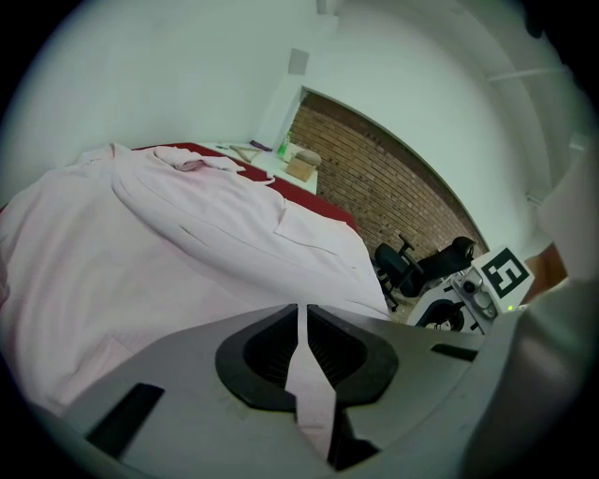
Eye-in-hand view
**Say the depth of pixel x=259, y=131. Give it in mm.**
Around 1014 mm.

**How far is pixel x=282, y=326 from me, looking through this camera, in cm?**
Somewhere near 8.2 cm.

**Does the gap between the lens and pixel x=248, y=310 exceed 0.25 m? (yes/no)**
No.

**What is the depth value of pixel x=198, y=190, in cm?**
Estimated at 22.1 cm.

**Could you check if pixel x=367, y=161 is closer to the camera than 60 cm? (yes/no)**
No.

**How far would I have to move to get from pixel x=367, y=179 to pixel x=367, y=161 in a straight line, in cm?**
Best guess: 18.1 cm.

